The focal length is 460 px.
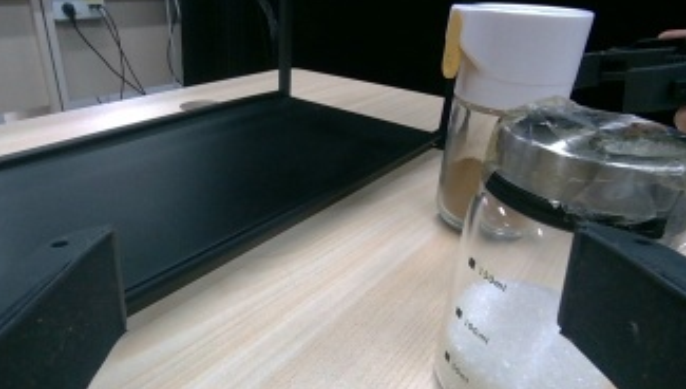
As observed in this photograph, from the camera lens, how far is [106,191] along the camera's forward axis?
27.6cm

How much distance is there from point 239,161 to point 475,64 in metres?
0.179

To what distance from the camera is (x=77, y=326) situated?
70 mm

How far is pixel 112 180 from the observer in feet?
0.948

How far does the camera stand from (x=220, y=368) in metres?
0.166

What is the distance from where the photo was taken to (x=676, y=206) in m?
0.111

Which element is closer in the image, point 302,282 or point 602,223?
point 602,223

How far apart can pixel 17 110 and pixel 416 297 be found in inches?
62.99

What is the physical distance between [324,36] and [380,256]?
3.997 ft

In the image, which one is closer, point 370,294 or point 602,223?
point 602,223

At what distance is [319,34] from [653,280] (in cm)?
137.8

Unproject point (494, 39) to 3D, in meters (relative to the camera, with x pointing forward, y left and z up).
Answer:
(0.215, -0.068, 0.070)

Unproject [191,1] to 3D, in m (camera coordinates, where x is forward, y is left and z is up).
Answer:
(1.379, 0.468, 0.594)

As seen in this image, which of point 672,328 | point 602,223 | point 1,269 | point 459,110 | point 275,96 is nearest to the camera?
point 672,328

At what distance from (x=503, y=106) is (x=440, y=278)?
0.089 meters

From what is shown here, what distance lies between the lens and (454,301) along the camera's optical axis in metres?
0.150

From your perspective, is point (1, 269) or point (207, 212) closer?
point (1, 269)

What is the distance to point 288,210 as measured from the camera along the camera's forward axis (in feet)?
0.856

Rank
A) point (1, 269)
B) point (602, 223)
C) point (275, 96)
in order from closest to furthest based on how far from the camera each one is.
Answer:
1. point (602, 223)
2. point (1, 269)
3. point (275, 96)

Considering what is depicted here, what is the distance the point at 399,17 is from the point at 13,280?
4.120ft

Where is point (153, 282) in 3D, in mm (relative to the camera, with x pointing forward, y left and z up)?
(192, 83, -38)

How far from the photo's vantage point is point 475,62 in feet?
0.738

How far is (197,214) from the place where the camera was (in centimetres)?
25.9
